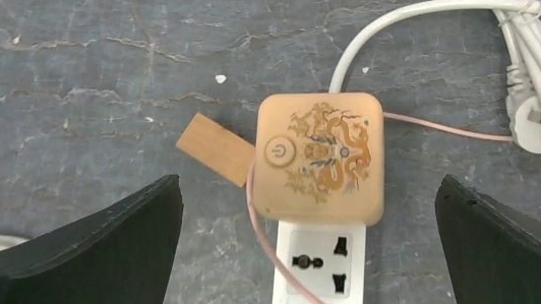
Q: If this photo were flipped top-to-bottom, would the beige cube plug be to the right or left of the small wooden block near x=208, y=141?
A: Right
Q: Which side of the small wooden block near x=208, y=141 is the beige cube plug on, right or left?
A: Right
